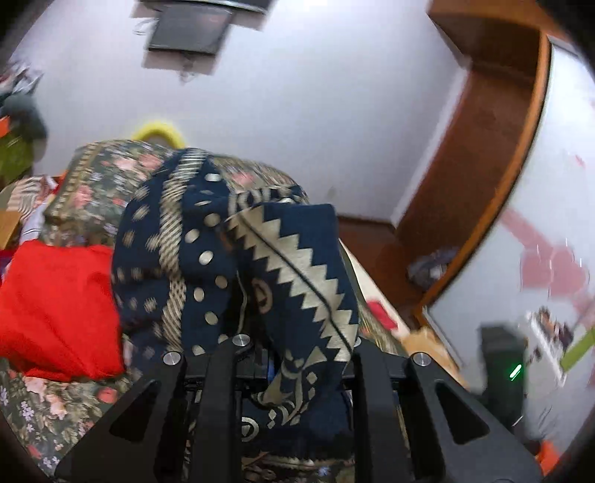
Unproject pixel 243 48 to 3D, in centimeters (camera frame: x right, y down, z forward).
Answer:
(-29.7, -103.2, 88.2)

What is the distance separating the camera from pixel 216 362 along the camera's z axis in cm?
6.8

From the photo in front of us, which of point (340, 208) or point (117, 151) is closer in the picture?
point (117, 151)

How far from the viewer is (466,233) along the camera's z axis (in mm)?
1444

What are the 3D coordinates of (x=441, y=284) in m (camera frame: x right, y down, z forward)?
(0.780, 0.242, 1.047)

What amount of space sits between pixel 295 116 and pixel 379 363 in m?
1.44

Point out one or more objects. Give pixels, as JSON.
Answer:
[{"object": "floral bedspread", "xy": [93, 178]}, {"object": "navy patterned cloth", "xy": [231, 260]}, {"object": "red garment", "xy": [55, 297]}]

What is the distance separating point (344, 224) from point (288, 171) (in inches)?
28.44

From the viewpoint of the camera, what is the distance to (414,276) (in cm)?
148.3

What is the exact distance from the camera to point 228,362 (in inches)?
2.73

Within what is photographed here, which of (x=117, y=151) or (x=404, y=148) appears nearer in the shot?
(x=117, y=151)

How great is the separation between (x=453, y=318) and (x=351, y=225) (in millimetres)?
1194

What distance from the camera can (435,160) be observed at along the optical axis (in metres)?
1.72

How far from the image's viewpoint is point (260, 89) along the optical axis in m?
1.08

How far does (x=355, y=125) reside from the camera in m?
1.42

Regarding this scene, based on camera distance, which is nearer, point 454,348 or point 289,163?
point 454,348

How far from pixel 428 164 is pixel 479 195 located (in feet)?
2.01

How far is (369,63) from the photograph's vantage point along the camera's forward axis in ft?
3.72
